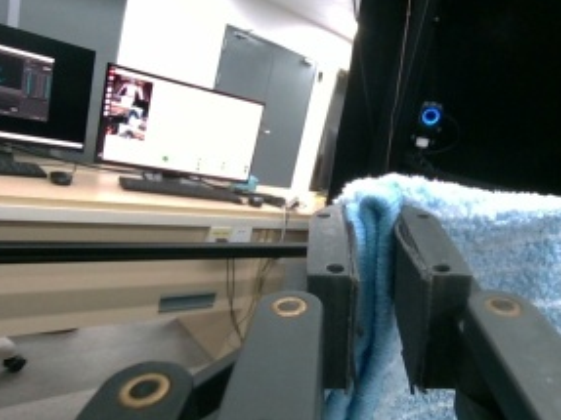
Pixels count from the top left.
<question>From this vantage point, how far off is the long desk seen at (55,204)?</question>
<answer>approximately 1212 mm</answer>
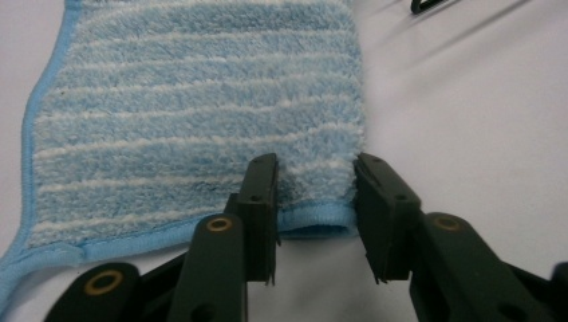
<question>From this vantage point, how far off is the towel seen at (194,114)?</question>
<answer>approximately 105 mm</answer>
